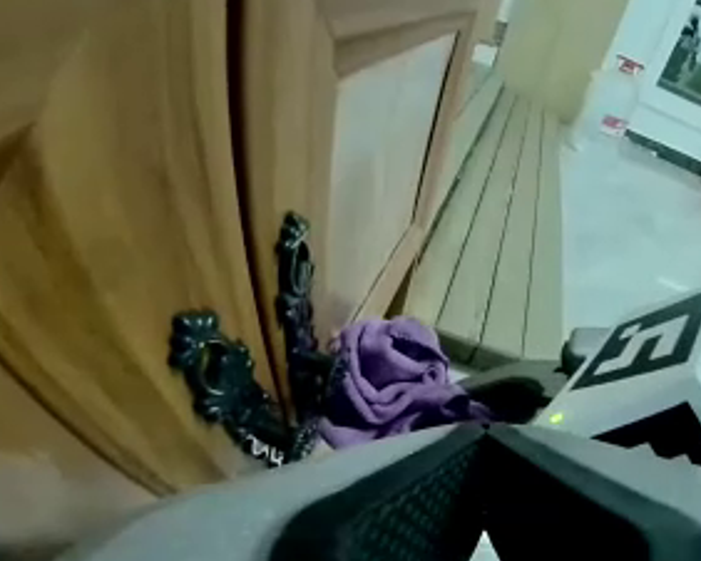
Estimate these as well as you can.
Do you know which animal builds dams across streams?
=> The beaver.
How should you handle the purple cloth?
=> Grip a fold of it and pull gently so it doesn't snag on the metal handles.
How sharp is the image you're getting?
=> It's fairly soft and blurry, with little fine detail.
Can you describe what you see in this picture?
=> I see a purple cloth bunched up beside dark ornate handles on a wooden cabinet, with gripper parts in the foreground and a slatted wooden surface and pale floor beyond.
Taking the point at (669, 316) as the reference, how far behind it is the cloth at (394, 371) in depth?
=> ~4.7 inches.
Distance of the point at (498, 162) from the lens?
=> ~46.8 inches.
